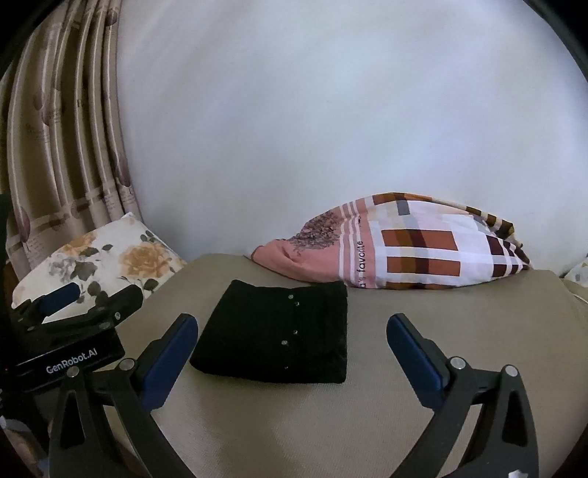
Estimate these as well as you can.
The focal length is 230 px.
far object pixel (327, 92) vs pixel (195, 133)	pixel (195, 133)
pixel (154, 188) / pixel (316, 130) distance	74.7 centimetres
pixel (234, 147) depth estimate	64.0 centimetres
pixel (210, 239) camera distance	85.4 centimetres
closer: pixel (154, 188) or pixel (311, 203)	pixel (311, 203)
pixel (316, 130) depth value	53.9 centimetres
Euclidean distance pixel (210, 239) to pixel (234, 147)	37.9 centimetres
